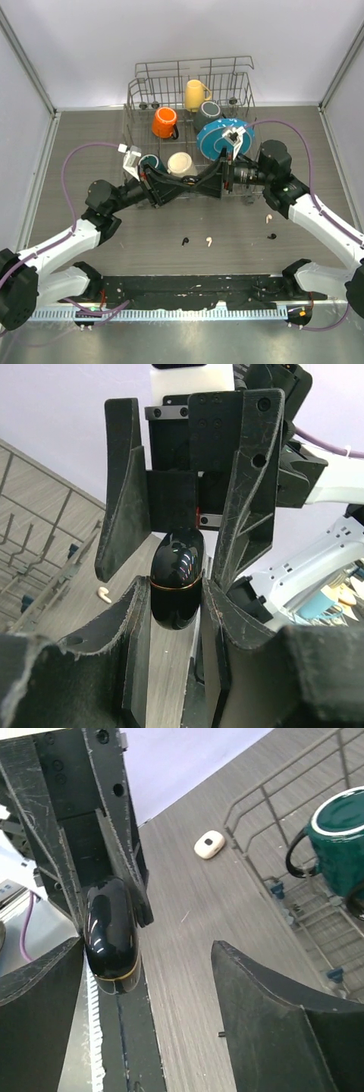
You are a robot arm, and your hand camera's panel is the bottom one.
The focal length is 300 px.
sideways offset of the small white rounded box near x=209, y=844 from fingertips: Right by 10.2 cm.
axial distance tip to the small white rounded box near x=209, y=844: 34.1 cm.
